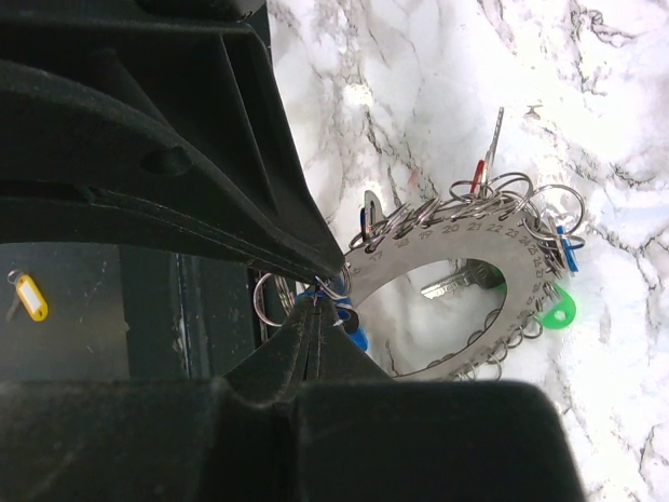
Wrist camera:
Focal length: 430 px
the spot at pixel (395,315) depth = 0.270 meters
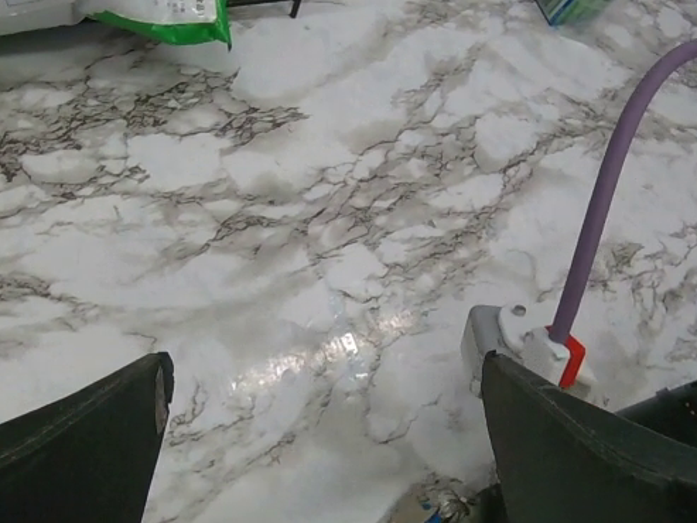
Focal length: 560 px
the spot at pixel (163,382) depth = 0.143 meters
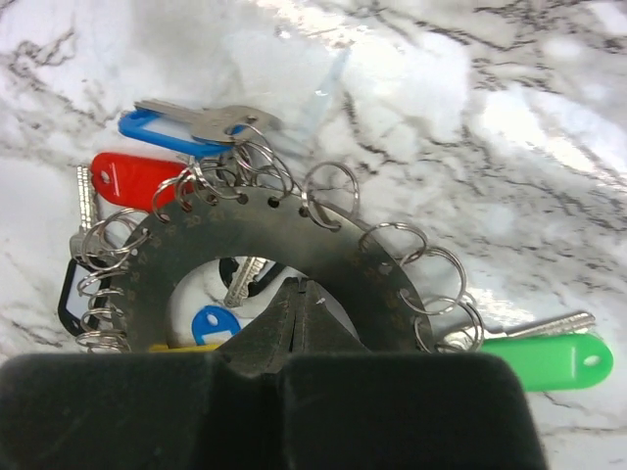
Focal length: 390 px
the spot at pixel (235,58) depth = 0.133 meters
